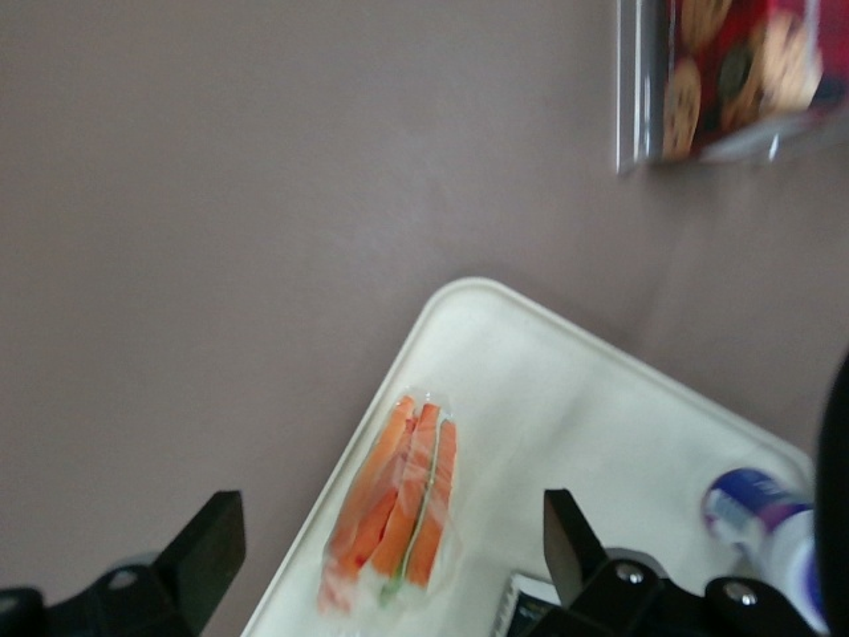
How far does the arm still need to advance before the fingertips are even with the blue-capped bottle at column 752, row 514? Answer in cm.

11.2 cm

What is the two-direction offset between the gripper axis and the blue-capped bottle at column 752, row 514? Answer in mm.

184 mm to the right / 67 mm down

